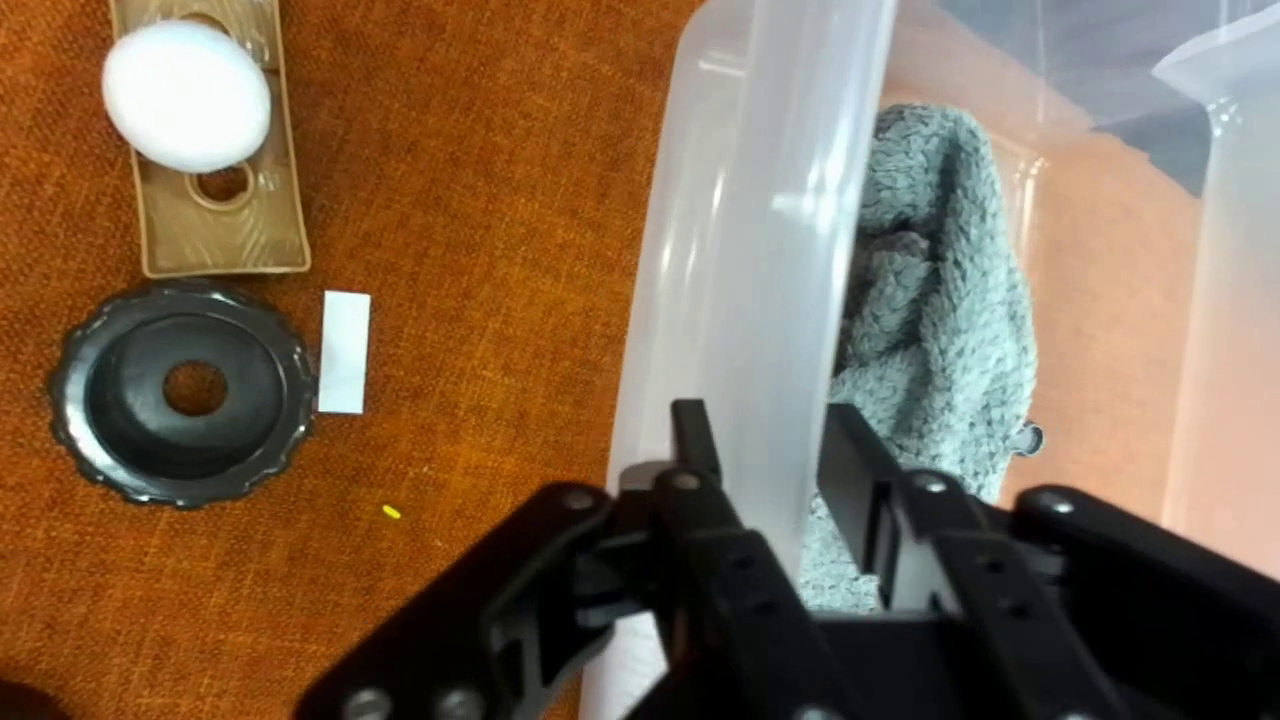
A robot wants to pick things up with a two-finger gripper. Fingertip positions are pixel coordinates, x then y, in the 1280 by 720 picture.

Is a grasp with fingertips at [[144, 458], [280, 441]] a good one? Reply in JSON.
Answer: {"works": false, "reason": "too_narrow"}

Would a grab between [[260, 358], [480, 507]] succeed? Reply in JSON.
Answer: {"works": false, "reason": "finger_hits_object"}

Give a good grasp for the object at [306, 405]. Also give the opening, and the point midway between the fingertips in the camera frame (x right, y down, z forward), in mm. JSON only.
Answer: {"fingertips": [[46, 294], [327, 461]], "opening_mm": 83, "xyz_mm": [-124, 6, 207]}

